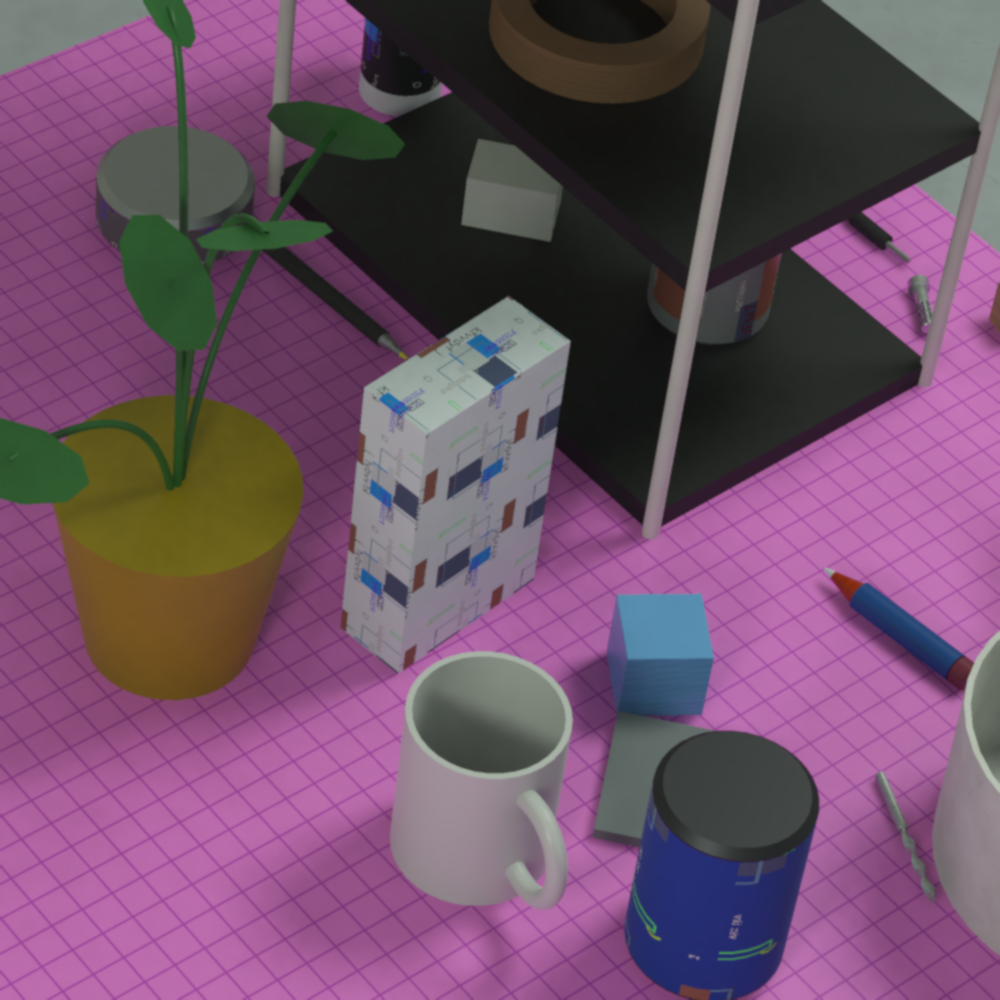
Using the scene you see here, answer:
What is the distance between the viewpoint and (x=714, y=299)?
1911 millimetres

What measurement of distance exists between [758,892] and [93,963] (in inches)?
11.81

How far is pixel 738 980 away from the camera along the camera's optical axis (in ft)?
5.389

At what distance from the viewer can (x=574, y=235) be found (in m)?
1.990

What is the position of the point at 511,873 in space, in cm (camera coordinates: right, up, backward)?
(0.5, -17.0, -166.4)

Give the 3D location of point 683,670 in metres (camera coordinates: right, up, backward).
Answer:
(0.088, -0.082, -1.750)

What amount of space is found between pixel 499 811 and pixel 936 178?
153.7cm

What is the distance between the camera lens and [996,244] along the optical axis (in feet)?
9.897

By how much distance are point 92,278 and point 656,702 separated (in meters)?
0.408

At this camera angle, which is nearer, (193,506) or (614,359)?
(193,506)

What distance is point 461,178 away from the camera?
201.4cm

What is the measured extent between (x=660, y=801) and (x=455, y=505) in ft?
0.657

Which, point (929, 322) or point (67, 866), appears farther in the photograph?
point (929, 322)

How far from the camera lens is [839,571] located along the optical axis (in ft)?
6.078

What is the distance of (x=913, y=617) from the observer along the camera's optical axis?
181.6cm

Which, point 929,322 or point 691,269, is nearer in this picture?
point 691,269

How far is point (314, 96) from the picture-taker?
2073 mm
